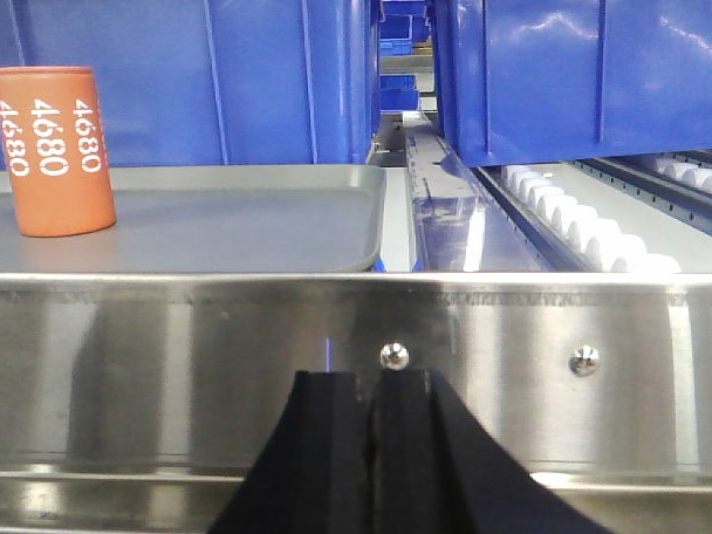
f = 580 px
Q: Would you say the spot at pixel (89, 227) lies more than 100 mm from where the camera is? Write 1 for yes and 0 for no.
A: 1
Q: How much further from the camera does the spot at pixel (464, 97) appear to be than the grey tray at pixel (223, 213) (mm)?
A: 198 mm
